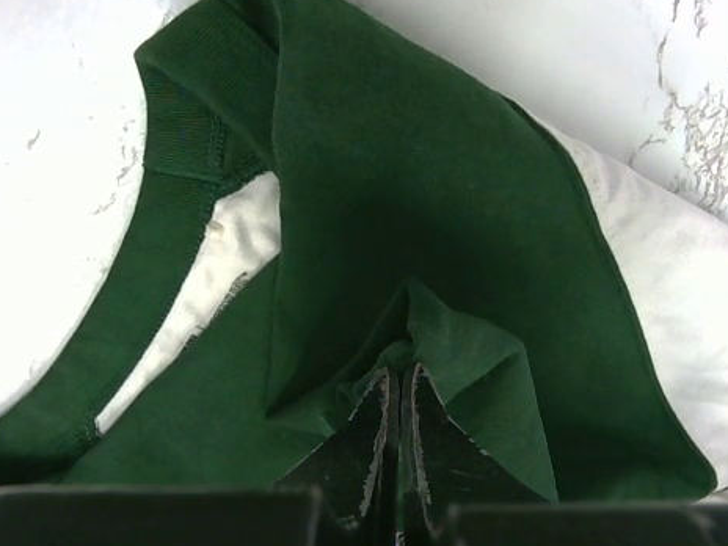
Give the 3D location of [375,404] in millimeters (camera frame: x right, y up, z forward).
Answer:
(2, -25, 116)

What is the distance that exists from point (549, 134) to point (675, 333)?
0.107 meters

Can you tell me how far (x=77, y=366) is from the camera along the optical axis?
22.1 cm

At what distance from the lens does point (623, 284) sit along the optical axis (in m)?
0.225

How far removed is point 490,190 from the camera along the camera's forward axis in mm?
202

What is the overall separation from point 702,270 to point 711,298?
16 millimetres

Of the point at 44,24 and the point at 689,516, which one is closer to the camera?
the point at 689,516

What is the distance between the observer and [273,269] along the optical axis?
0.218 metres

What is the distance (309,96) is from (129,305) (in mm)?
96

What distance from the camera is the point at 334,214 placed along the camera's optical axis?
0.672 feet

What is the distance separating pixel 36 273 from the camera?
0.210 metres

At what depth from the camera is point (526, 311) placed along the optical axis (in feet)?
0.762

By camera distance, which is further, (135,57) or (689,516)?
(135,57)

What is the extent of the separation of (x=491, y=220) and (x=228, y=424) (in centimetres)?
12.5

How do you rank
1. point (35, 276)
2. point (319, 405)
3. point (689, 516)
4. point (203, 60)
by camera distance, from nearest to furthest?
point (689, 516) < point (203, 60) < point (35, 276) < point (319, 405)

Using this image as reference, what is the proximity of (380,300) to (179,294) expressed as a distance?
0.231 ft

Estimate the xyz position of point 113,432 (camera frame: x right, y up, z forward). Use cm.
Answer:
(-9.2, -5.9, 23.0)

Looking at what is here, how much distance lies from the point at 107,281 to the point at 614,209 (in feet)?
0.578

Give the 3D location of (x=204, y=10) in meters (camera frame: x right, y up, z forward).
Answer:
(-0.045, 0.074, 0.181)

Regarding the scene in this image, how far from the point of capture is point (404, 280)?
0.729 ft

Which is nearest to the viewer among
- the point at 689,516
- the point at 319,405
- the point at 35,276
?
the point at 689,516

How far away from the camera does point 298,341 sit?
0.226m
